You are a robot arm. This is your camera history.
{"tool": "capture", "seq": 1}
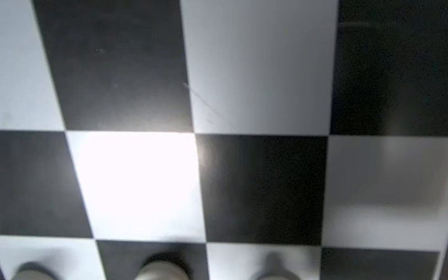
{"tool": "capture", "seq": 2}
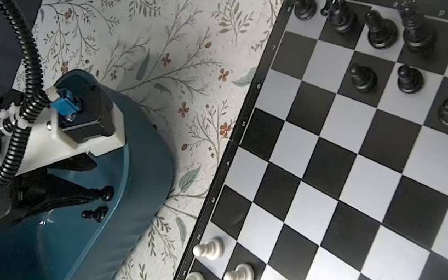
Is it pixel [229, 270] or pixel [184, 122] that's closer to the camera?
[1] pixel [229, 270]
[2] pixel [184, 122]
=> 1
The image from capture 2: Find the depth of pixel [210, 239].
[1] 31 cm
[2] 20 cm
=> 1
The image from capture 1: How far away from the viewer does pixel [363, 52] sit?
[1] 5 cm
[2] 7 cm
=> 2
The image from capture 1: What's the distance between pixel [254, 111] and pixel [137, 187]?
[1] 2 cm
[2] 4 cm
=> 2
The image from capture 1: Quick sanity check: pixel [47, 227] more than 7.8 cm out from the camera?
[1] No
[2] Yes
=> 2
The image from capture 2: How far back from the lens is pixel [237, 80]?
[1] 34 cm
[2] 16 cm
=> 1
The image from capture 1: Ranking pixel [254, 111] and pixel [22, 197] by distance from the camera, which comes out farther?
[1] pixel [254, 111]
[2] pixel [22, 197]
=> 2
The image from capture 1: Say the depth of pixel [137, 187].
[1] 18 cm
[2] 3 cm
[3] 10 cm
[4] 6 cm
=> 3
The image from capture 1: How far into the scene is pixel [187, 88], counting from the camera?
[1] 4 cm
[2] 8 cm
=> 2
